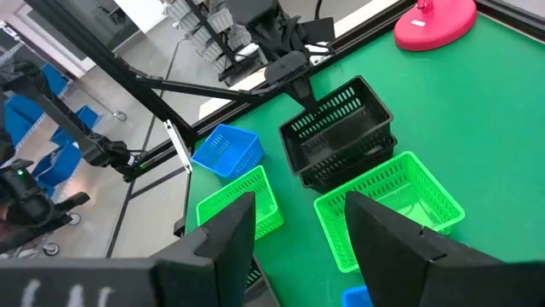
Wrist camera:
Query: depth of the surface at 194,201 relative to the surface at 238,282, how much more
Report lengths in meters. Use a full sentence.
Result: The difference in camera distance, the surface at 194,201 minus the surface at 238,282, is 0.545 m.
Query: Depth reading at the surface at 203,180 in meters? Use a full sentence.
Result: The surface at 203,180 appears at a camera distance of 0.655 m.
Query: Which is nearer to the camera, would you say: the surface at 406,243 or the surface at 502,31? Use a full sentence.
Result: Comparing the surface at 406,243 and the surface at 502,31, the smaller distance from the camera belongs to the surface at 406,243.
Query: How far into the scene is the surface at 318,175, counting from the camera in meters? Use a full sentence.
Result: The camera is separated from the surface at 318,175 by 0.426 m.
